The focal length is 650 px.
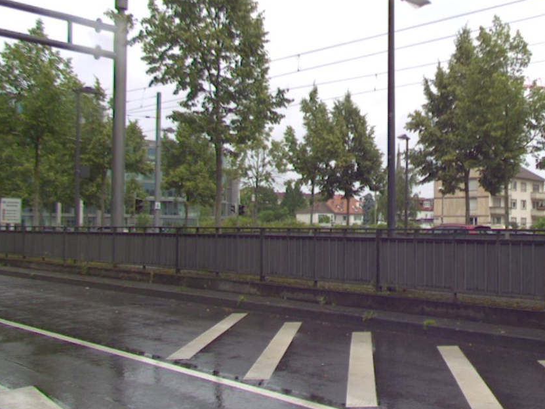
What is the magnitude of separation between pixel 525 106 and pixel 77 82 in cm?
1457

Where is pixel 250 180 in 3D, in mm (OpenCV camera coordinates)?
(-1470, -1825, 51298)

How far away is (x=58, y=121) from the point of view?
2184 cm

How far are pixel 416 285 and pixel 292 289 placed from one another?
8.87 feet

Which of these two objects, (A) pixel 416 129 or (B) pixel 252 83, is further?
(A) pixel 416 129

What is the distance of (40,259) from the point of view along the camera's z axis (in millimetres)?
19853

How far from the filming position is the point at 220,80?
14.0 meters

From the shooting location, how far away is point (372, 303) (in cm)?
956

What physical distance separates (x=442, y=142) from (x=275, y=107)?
24.9 metres

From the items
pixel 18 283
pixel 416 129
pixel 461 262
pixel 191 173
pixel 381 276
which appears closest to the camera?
pixel 461 262

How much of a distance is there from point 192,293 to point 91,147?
30591 millimetres

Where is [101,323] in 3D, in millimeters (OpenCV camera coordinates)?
(-4024, 2778, 16727)

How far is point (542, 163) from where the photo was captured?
64.5 feet

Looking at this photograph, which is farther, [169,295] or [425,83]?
[425,83]

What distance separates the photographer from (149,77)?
1321cm

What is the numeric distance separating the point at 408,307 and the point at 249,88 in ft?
22.7

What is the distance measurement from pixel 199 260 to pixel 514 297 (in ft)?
23.5

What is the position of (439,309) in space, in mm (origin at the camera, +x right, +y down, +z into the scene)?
(2250, 1386, 8618)

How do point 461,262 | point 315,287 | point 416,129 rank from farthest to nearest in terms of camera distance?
point 416,129, point 315,287, point 461,262

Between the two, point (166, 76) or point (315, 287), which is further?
point (166, 76)

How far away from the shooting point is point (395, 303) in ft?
30.1

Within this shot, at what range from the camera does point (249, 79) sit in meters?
14.5

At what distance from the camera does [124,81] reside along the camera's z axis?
18208 mm
